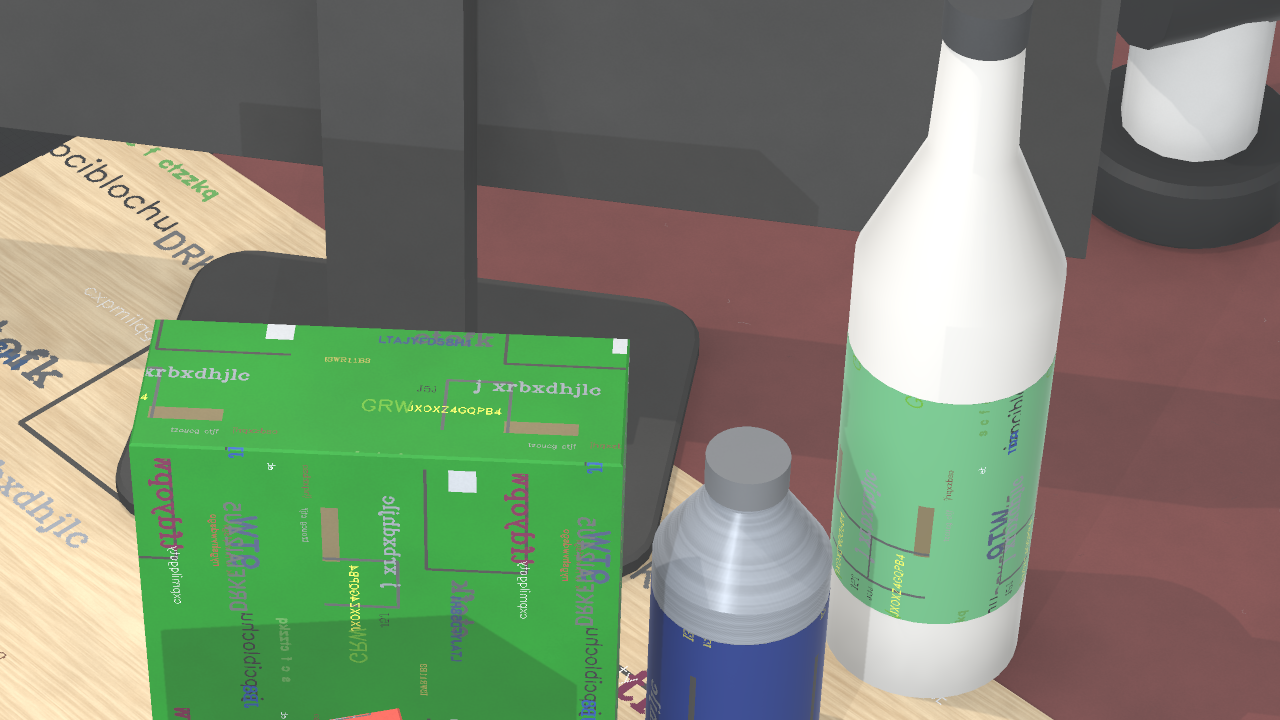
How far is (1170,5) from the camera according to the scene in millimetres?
1518

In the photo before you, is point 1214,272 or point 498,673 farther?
point 1214,272

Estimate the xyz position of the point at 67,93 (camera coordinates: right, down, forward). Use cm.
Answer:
(-22.4, -10.4, 141.9)

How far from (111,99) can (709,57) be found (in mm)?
240

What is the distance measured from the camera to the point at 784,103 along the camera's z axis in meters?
1.37

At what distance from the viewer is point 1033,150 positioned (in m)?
1.36

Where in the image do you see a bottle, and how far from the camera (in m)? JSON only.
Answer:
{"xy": [739, 592], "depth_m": 1.272}

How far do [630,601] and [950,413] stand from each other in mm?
190

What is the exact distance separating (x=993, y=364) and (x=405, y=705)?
0.24 metres

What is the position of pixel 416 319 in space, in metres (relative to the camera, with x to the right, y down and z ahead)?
(-0.088, -0.016, 1.430)

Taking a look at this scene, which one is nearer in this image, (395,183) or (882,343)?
(882,343)

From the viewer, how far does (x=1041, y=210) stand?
1278mm

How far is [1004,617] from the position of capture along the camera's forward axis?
1.38 meters

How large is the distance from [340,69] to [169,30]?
79 millimetres

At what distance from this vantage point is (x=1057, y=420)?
1517 millimetres

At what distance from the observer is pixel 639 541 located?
1.44 m

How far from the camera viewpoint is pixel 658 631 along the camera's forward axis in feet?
4.28

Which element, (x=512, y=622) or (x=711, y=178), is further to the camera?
(x=711, y=178)
